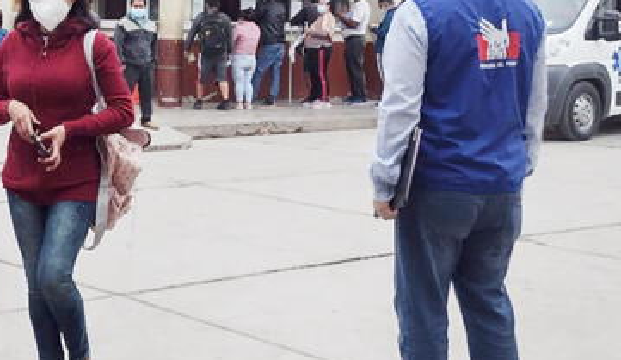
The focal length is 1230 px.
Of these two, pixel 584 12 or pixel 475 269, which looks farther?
pixel 584 12

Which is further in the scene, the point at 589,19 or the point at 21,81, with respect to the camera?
the point at 589,19

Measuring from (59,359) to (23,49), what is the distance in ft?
3.91

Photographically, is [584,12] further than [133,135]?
Yes

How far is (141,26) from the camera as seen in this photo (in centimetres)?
1544

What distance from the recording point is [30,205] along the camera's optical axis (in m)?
4.63

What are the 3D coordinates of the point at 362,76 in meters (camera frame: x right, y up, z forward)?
(0.82, 1.63, 19.32)

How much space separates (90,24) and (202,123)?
36.2ft

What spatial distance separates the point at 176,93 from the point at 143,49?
2743 mm

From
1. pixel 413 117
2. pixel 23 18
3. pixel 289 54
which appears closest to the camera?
pixel 413 117

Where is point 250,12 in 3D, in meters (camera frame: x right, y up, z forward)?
(-0.89, 2.46, 18.04)

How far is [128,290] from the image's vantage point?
22.8 feet

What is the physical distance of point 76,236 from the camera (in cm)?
459

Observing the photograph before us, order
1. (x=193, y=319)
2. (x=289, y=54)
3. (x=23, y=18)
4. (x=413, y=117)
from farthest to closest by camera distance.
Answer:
(x=289, y=54) > (x=193, y=319) > (x=23, y=18) > (x=413, y=117)

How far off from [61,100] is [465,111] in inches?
61.1

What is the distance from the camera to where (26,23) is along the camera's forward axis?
4655 mm

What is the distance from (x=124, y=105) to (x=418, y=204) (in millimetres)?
1262

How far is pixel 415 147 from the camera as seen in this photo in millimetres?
3945

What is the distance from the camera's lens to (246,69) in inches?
705

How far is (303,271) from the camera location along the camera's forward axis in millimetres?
7521

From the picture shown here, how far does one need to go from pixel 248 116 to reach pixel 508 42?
12.8 metres

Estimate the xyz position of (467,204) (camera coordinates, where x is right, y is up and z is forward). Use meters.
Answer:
(0.51, -0.08, 3.98)

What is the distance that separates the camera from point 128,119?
463cm
